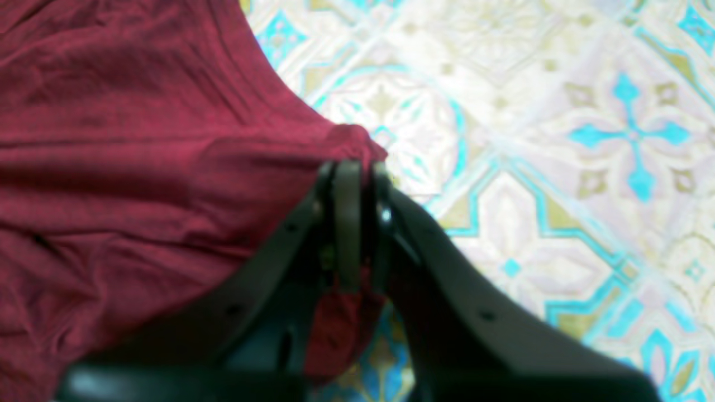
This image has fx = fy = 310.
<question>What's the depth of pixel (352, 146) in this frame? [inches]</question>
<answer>6.0 inches</answer>
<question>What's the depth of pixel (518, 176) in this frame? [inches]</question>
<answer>5.8 inches</answer>
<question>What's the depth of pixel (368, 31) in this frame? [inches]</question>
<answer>6.7 inches</answer>
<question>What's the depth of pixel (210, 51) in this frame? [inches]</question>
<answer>6.4 inches</answer>
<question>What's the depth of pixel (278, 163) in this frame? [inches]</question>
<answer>5.8 inches</answer>
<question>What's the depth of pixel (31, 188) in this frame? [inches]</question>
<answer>6.0 inches</answer>
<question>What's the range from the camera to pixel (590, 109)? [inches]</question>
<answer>5.8 inches</answer>
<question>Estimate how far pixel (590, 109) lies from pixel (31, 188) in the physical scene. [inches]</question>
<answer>11.1 inches</answer>
